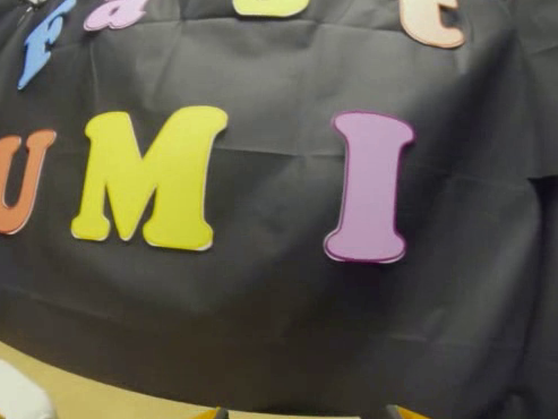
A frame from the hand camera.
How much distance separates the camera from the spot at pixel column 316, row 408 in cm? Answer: 70.8 cm.
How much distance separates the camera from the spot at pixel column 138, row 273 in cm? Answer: 73.2 cm.
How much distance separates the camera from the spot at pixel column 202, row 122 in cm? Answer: 75.3 cm.
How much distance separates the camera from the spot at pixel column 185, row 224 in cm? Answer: 73.7 cm.
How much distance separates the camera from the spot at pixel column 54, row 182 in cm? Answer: 76.5 cm.
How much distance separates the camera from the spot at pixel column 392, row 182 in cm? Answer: 72.8 cm.
